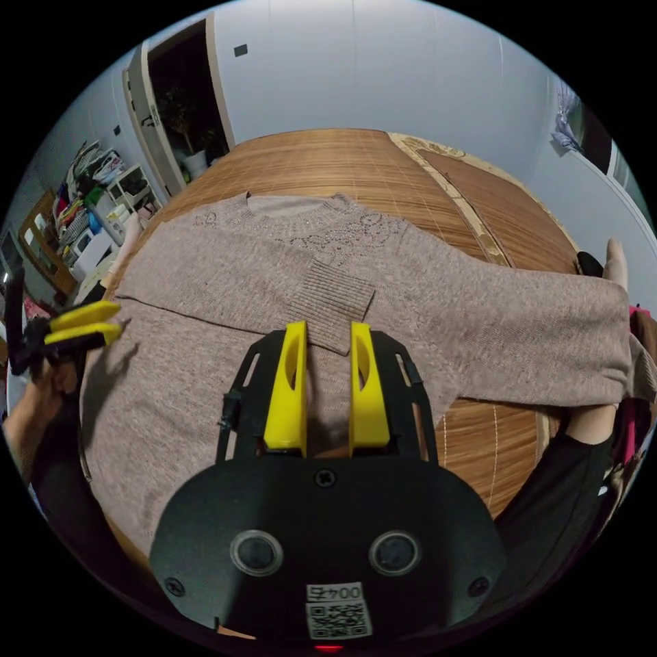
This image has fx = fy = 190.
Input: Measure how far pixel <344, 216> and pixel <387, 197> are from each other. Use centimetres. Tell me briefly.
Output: The estimated distance from pixel <387, 197> to pixel <344, 216> is 12.5 centimetres.
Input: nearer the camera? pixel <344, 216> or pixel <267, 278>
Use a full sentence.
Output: In this photo, of pixel <344, 216> and pixel <267, 278>, the one closer to the camera is pixel <267, 278>.
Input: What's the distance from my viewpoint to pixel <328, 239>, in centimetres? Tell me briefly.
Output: From the lens, pixel <328, 239> is about 25.6 centimetres away.
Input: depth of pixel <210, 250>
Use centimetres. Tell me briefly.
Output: The range from the camera to pixel <210, 250> is 26.1 centimetres.
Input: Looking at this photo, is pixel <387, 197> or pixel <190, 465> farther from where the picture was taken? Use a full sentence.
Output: Of pixel <387, 197> and pixel <190, 465>, the more remote from the camera is pixel <387, 197>.
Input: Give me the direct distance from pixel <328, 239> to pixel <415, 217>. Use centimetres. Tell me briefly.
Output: Pixel <328, 239> and pixel <415, 217> are 17.2 centimetres apart.
